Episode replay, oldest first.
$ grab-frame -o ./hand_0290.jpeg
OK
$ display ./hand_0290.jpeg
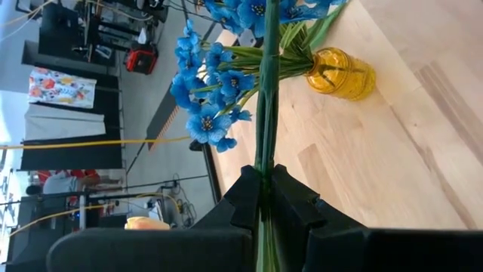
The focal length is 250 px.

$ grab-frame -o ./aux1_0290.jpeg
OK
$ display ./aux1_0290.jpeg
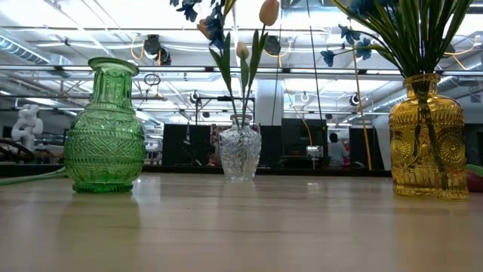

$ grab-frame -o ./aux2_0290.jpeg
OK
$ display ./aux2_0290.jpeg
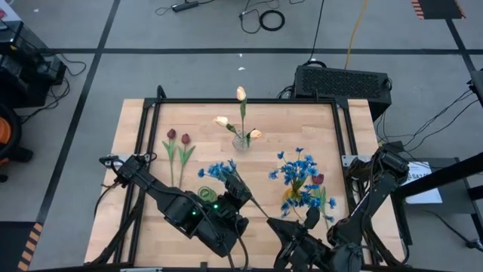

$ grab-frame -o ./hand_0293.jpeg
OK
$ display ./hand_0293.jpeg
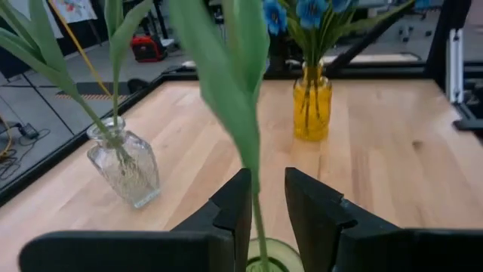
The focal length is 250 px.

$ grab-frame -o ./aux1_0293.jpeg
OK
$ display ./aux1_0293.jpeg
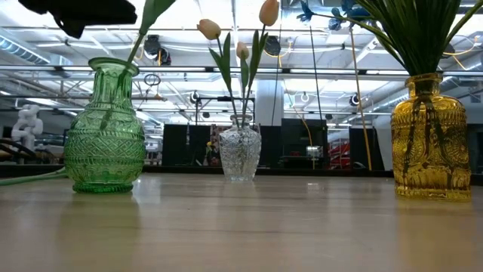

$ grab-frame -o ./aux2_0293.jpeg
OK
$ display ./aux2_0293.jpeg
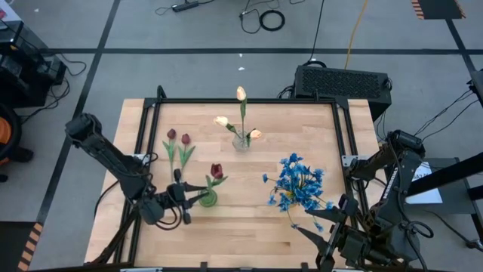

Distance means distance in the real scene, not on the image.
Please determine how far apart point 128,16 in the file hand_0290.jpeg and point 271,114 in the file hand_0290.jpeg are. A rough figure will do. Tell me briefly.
Just about 4.7 meters.

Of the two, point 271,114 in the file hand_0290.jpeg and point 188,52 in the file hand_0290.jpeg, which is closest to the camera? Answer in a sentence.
Point 271,114 in the file hand_0290.jpeg is closer.

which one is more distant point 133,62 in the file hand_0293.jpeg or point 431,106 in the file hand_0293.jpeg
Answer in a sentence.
Point 133,62 in the file hand_0293.jpeg is more distant.

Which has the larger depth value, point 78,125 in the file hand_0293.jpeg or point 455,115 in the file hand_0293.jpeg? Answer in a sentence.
The more distant is point 78,125 in the file hand_0293.jpeg.

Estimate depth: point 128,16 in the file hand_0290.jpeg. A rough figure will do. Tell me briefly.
Somewhere near 3.9 meters.

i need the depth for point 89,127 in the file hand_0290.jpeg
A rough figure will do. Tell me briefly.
Approximately 5.0 meters.

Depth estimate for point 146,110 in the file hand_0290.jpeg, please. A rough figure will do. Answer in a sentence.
It's roughly 4.3 meters from the lens.

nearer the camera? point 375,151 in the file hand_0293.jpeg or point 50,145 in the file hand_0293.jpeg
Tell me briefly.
Going with point 375,151 in the file hand_0293.jpeg.

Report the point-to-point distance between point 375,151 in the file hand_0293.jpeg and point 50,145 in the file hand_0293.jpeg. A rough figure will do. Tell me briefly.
About 2.7 meters, straight-line.

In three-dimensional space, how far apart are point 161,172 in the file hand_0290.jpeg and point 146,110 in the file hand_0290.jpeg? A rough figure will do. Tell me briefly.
About 1.3 meters, straight-line.

